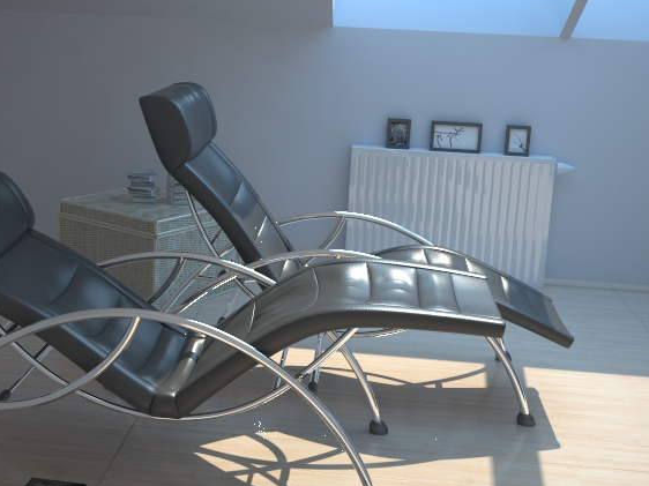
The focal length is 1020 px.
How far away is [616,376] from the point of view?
4.89 meters

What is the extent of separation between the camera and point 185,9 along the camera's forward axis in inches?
237

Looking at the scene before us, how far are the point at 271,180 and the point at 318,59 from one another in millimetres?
801

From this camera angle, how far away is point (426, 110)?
620 centimetres

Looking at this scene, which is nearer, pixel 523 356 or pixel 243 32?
pixel 523 356

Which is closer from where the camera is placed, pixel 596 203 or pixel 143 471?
pixel 143 471

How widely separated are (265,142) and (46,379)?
7.92 ft

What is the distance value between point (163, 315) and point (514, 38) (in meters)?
3.59

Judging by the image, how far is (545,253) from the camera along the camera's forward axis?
6241mm

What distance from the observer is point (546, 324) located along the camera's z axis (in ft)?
14.0

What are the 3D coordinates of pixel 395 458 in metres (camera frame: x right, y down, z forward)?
(0.26, 0.80, 3.87)

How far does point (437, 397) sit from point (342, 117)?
90.2 inches

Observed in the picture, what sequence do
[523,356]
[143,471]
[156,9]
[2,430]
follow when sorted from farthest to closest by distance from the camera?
[156,9], [523,356], [2,430], [143,471]

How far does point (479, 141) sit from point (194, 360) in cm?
298

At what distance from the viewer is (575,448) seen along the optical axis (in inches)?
161

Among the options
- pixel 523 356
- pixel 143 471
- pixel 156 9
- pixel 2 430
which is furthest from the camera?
pixel 156 9

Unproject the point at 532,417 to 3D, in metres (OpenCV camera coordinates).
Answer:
(0.84, 0.71, 4.27)

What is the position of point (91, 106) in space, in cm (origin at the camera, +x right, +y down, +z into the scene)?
(-146, -85, 630)

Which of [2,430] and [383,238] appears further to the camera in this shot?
[383,238]

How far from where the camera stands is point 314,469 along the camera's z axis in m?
3.73

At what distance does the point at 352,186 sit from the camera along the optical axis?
6.21 m

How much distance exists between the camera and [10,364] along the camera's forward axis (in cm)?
452

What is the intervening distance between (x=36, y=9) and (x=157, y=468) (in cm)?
355
